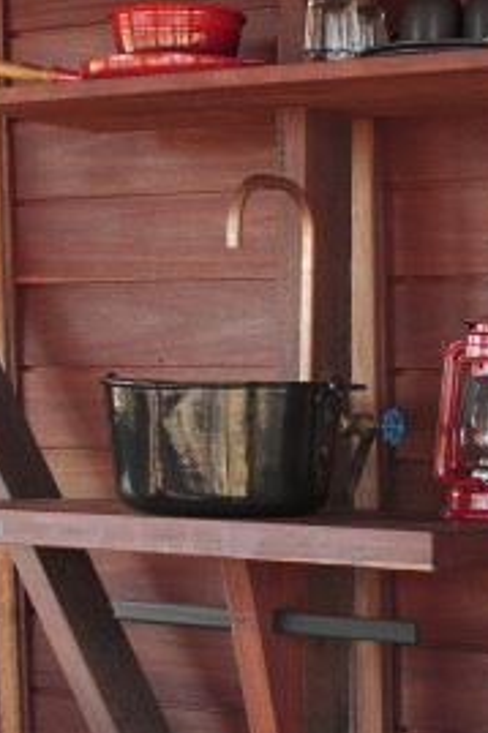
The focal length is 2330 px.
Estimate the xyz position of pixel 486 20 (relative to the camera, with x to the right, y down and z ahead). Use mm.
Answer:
(314, -448, 3016)

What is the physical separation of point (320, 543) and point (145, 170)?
97cm

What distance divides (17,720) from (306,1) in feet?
4.37

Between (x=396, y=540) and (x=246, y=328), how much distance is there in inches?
32.7

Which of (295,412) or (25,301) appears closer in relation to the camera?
(295,412)

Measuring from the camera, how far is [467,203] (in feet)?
10.9

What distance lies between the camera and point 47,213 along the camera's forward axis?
12.3ft

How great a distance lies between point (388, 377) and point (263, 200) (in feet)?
1.11

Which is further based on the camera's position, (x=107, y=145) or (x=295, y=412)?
(x=107, y=145)

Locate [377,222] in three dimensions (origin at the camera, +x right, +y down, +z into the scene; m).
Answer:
(0.19, -0.21, 3.37)

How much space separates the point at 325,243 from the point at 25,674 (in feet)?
3.26

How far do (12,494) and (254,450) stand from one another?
66 cm

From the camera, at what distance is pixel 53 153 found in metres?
3.73

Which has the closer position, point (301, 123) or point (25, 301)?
point (301, 123)

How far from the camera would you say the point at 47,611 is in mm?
3402

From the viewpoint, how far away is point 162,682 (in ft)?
12.0

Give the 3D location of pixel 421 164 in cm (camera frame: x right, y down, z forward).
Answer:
(26, -29, 337)

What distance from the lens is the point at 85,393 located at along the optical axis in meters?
3.72

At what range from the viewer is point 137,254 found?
3649 mm

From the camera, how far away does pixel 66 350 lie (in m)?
3.74

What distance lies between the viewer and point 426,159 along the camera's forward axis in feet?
11.0
